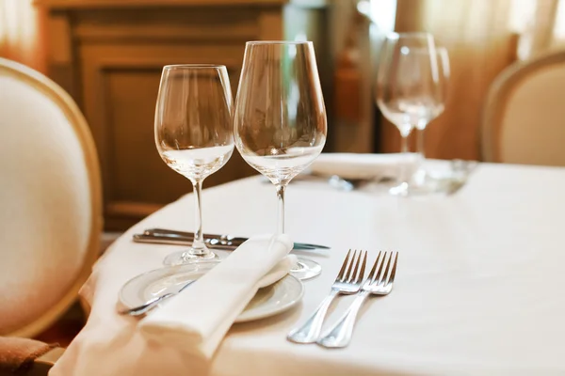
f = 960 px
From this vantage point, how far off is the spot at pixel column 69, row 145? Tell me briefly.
About 1394 millimeters.
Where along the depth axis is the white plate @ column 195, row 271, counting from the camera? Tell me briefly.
About 926 millimeters from the camera.
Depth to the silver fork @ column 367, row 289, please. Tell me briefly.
About 913 millimeters.
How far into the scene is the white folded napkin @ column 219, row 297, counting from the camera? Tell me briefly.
Looks like 812 millimeters.
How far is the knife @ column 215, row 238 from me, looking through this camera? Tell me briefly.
Roughly 1063 millimeters from the viewpoint.
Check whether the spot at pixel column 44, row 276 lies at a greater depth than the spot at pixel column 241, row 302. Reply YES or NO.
YES
